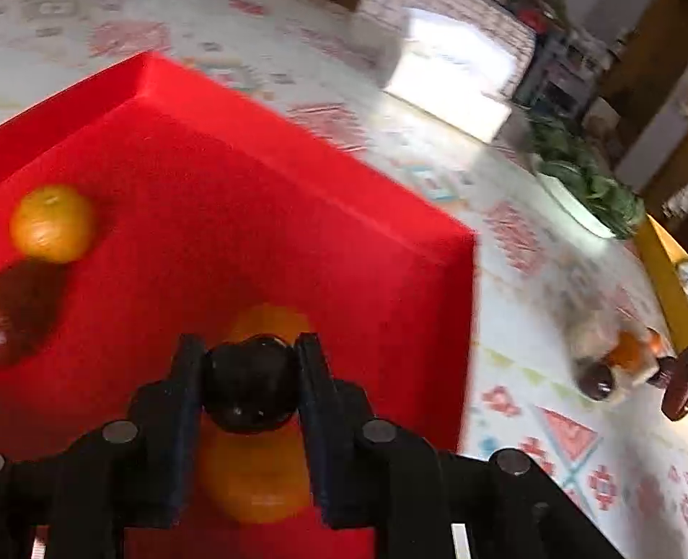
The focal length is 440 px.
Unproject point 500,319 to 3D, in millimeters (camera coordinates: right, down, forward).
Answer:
(105, 28, 282)

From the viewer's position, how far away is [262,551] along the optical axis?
131mm

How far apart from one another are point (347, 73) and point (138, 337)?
14.49 inches

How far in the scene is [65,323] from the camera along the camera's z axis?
141 millimetres

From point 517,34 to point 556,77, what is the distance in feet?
10.56

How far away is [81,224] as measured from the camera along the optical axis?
14.5 centimetres

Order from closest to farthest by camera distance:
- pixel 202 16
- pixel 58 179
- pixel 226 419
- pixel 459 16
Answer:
pixel 226 419 < pixel 58 179 < pixel 202 16 < pixel 459 16

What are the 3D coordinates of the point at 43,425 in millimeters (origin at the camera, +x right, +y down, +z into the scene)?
(-96, 52, 117)

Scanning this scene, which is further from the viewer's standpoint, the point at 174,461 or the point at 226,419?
the point at 226,419

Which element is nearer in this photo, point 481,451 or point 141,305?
point 141,305

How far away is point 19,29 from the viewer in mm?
234

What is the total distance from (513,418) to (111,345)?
0.21 meters

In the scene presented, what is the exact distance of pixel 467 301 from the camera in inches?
8.68

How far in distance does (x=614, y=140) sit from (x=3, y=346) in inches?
150.51

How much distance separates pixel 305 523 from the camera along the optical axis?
0.474ft

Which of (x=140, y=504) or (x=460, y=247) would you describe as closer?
(x=140, y=504)

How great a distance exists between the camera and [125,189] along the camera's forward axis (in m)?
0.19

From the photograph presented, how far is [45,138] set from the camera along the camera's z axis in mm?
174

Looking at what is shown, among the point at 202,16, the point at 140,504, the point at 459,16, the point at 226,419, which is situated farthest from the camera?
the point at 459,16

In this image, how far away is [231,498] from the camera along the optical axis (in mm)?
116

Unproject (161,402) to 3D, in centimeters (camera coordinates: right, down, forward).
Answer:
(-3.6, 2.6, 8.3)

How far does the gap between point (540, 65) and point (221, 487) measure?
421.7 cm
